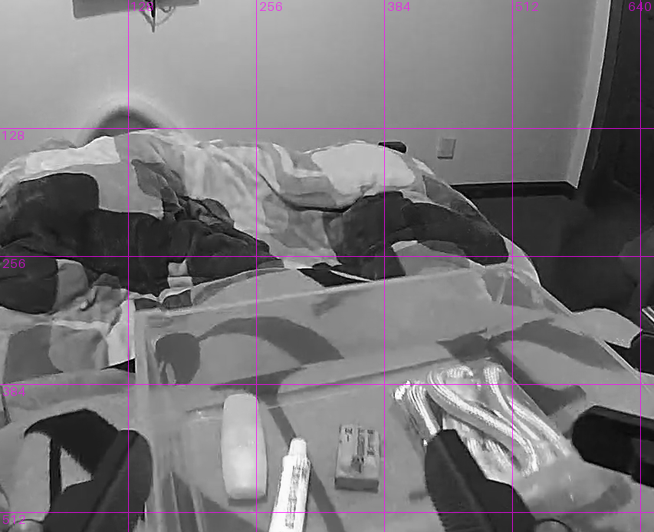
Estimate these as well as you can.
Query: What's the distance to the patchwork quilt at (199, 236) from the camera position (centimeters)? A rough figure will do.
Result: 73
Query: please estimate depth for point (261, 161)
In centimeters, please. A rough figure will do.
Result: 85
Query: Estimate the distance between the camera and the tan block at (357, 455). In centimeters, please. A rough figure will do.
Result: 24
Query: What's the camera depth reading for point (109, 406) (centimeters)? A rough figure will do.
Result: 28
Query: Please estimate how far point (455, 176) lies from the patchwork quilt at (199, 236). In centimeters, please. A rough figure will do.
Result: 168
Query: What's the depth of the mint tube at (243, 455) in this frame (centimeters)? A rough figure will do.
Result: 24
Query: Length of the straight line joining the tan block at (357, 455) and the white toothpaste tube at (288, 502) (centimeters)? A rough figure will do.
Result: 5
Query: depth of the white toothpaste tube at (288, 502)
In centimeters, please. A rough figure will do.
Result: 21
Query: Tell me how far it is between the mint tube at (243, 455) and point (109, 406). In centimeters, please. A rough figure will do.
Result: 11
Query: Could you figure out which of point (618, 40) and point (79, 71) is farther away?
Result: point (618, 40)
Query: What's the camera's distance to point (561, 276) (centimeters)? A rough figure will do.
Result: 167
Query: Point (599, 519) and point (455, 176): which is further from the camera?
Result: point (455, 176)
